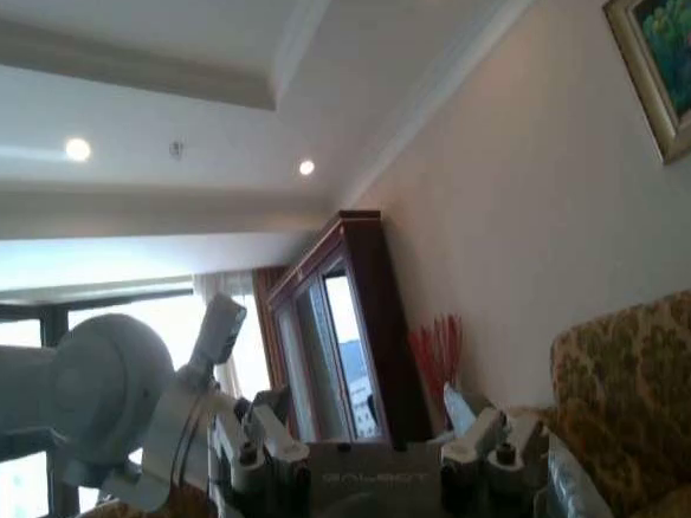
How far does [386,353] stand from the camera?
9.391ft

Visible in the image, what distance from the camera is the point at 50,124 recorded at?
2.12m

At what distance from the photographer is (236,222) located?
332.0cm

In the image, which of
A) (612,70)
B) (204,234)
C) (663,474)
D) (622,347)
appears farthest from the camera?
(204,234)

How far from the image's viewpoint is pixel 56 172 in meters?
2.42

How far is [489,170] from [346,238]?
43.05 inches

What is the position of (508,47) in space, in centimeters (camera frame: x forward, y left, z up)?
(232.1, -97.3, 94.5)

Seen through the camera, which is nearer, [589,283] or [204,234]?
[589,283]

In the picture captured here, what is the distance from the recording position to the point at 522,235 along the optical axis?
2267 millimetres

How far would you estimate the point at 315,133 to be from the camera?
2.97 metres

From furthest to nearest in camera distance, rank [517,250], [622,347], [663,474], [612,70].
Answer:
[517,250] → [612,70] → [622,347] → [663,474]

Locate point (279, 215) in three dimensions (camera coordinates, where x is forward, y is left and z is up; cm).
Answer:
(360.9, 61.2, 29.9)

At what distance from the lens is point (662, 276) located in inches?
68.24

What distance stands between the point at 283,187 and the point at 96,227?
4.824ft

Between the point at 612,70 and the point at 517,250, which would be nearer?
the point at 612,70

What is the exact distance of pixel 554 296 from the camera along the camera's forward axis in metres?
2.12

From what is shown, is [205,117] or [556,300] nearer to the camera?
[556,300]

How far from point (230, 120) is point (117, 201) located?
39.96 inches

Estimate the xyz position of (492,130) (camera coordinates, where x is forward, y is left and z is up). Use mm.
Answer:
(2417, -920, 599)

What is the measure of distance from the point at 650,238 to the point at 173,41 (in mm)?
2519

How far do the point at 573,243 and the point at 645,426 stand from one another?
78.2 cm

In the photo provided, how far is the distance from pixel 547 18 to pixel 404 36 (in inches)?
31.56

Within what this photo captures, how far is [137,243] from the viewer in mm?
2916
